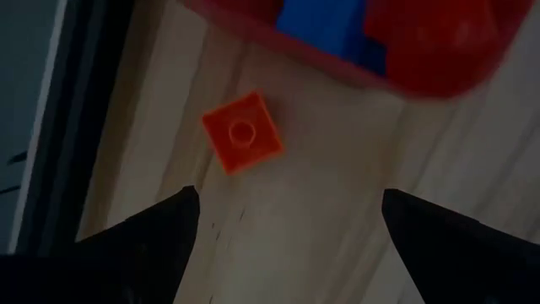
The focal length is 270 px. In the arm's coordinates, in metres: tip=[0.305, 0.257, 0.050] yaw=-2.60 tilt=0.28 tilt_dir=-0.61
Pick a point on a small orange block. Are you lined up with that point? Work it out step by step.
Small orange block: at (243, 133)
Where the gripper would land: (299, 180)
Offset right in the picture ≈ -0.027 m
Offset up in the picture ≈ 0.027 m
Picture right, in the arm's axes = (cos(yaw), sin(yaw)) = (cos(-2.60), sin(-2.60)) = (-0.857, -0.516)
Picture up, in the arm's axes = (-sin(yaw), cos(yaw)) = (0.516, -0.857)
Move = offset right × picture right + offset up × picture up = -0.027 × (-0.857, -0.516) + 0.027 × (0.516, -0.857) = (0.037, -0.009) m
Goal = tip + move = (0.305, 0.257) + (0.037, -0.009) = (0.342, 0.248) m
Length of the move = √(0.037² + (-0.009)²) = 0.038 m
Lined up (within 0.02 m)? 0.038 ≥ 0.02, so no
